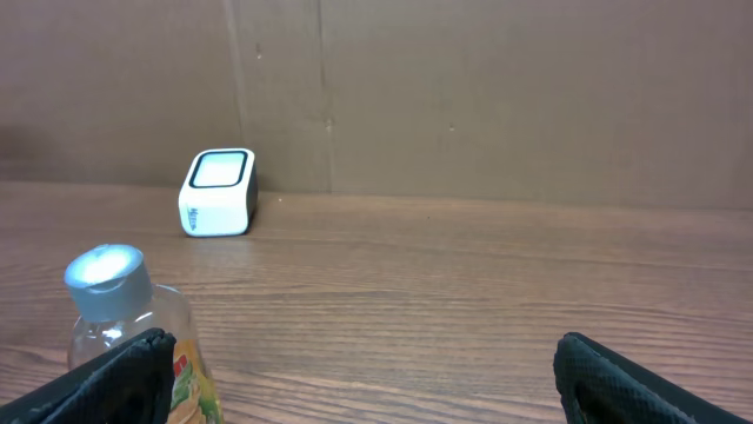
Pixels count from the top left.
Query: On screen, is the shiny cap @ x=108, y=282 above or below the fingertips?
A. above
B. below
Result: A. above
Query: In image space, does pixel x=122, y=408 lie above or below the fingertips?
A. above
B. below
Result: B. below
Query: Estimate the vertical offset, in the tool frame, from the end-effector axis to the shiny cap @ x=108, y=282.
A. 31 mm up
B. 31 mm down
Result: B. 31 mm down
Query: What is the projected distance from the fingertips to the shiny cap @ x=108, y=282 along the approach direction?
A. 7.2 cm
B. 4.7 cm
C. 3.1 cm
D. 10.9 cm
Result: A. 7.2 cm
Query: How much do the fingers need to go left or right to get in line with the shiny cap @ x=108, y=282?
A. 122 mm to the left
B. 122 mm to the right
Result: A. 122 mm to the left
